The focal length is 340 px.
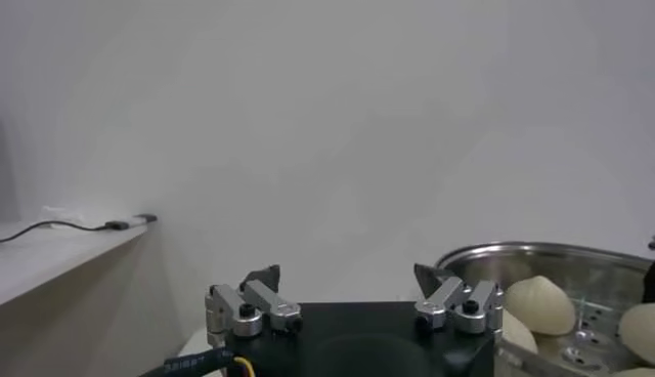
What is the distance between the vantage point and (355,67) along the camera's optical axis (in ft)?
1.951

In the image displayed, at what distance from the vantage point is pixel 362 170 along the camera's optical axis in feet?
2.053

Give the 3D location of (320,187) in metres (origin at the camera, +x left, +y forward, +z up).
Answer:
(0.019, 0.634, 0.007)

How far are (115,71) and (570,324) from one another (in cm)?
79.5

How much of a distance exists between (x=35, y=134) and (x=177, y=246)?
336mm

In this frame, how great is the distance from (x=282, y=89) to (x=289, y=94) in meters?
0.014

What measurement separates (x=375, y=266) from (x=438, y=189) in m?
0.193

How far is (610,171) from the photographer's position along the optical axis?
614 mm

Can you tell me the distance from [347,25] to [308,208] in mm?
335

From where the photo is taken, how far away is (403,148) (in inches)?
24.26

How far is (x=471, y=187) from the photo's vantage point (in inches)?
24.64

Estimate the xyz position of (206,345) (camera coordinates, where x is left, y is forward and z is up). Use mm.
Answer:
(224, 602, -277)

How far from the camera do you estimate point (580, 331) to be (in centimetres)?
38.6

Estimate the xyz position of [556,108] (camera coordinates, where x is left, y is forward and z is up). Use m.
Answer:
(-0.405, 0.598, 0.150)

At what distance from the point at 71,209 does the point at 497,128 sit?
2.722ft

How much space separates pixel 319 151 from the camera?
24.47 inches

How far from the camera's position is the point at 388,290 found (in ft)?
2.198

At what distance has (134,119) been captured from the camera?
61.9cm

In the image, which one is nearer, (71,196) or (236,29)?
(236,29)
